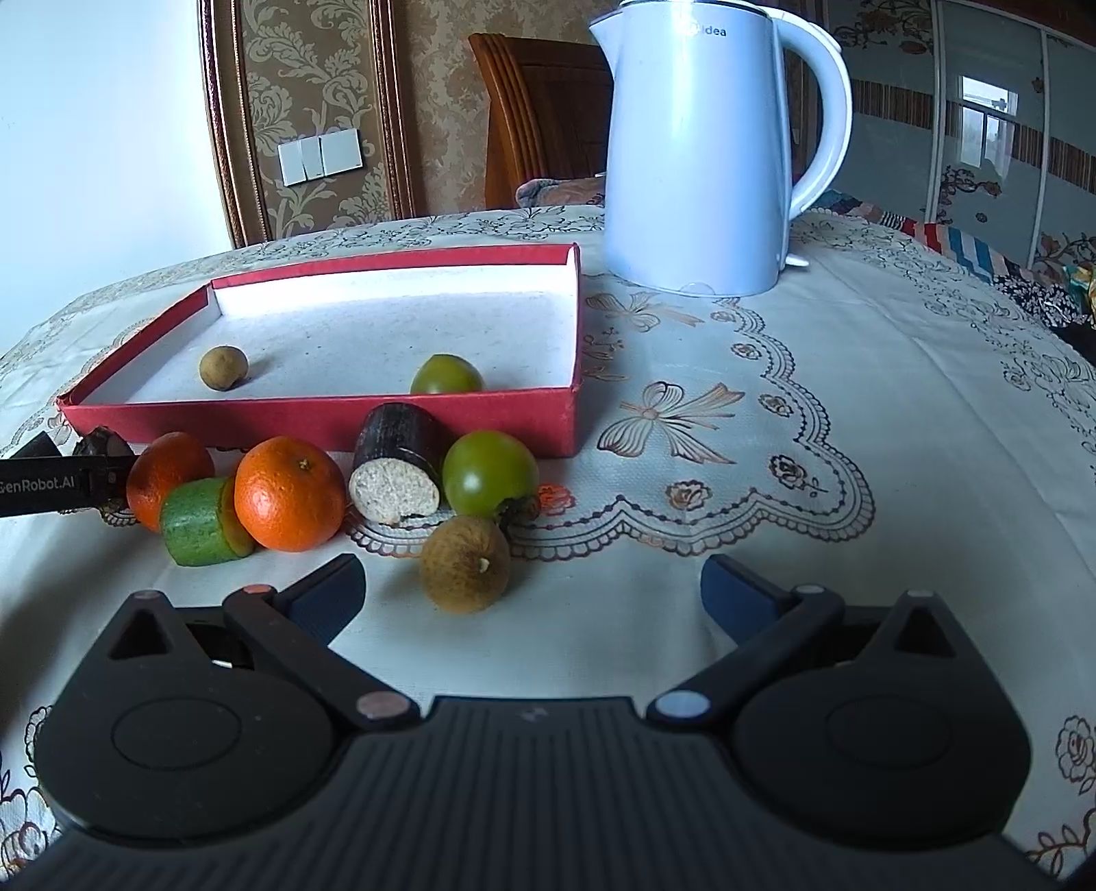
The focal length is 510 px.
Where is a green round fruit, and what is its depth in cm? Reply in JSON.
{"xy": [488, 471], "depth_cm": 17.1}
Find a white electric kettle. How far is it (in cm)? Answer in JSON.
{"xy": [702, 202], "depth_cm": 32.5}
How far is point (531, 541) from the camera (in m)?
0.18
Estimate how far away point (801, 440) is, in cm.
21.1
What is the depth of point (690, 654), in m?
0.14
